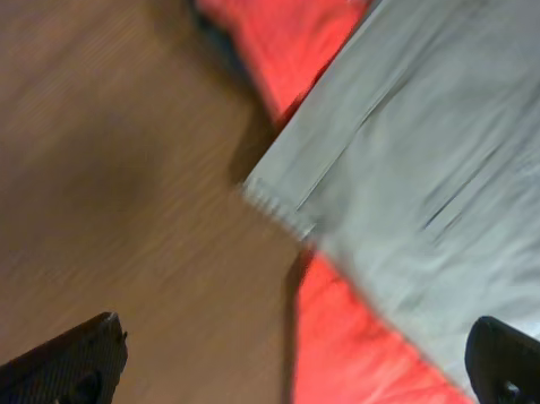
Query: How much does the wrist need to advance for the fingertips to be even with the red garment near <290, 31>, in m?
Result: Approx. 0.152 m.
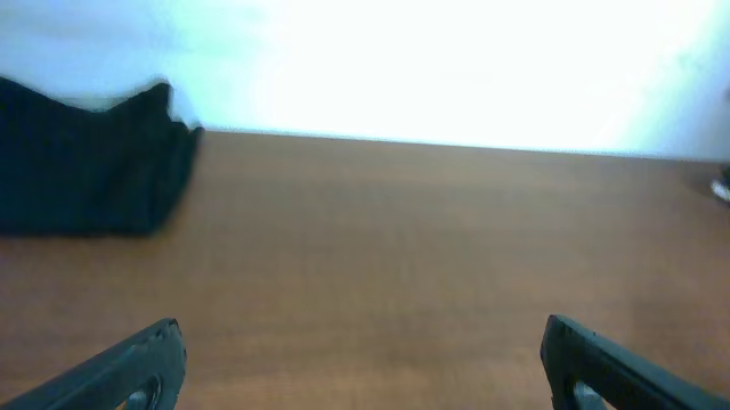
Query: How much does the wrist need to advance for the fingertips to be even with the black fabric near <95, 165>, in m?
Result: Approx. 0.293 m.
